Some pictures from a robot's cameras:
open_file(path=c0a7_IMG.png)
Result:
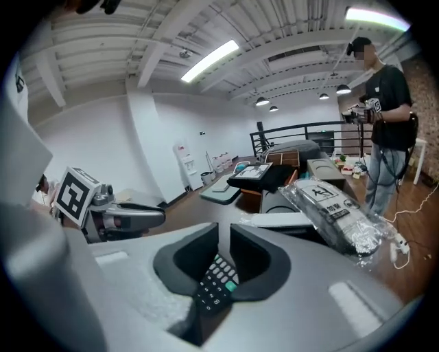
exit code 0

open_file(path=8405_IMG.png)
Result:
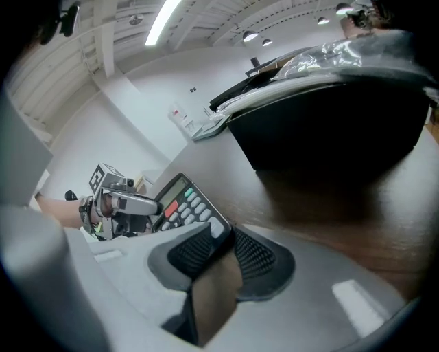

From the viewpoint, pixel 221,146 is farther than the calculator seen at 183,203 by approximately 0.13m.
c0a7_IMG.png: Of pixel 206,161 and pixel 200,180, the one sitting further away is pixel 206,161.
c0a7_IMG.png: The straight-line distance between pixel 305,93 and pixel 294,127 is 4.09m.
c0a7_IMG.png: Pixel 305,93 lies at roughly 3.54m from the camera.
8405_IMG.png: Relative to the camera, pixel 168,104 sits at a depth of 2.01m.
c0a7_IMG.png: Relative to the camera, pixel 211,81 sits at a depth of 2.34m.
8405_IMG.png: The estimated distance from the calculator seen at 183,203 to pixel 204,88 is 3.42m.
